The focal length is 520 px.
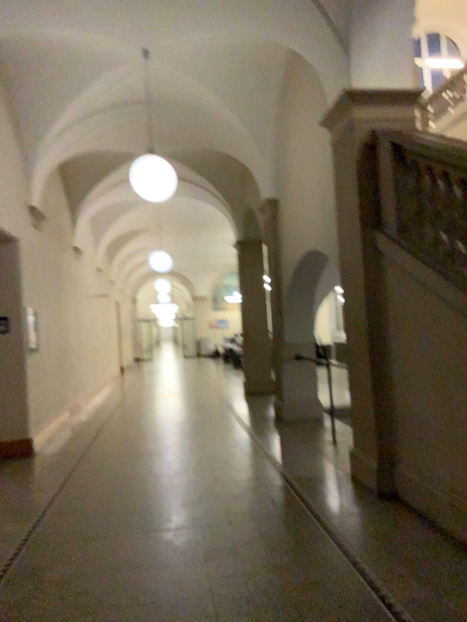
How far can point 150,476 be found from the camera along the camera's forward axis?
500 centimetres

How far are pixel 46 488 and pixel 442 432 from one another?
3463 millimetres

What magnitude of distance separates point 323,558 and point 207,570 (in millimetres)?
705

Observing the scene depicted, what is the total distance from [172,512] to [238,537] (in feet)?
2.39

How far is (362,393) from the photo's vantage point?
4.34m

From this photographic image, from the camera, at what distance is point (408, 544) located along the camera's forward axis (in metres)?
3.30

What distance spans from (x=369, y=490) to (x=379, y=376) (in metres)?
0.97

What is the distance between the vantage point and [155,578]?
3.02 m

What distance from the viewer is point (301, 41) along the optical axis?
15.5ft

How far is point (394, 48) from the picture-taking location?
169 inches

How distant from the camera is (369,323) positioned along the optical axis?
170 inches

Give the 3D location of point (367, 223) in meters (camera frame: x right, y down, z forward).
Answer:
(1.13, -0.68, 4.38)

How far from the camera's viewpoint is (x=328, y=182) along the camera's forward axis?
16.4 feet

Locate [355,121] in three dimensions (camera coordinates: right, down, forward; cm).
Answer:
(106, -157, 449)

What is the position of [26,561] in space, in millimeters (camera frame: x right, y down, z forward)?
(-1314, 1643, 3334)

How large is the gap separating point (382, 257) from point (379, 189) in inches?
21.8

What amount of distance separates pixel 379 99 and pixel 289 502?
11.1ft

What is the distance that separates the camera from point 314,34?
467 cm
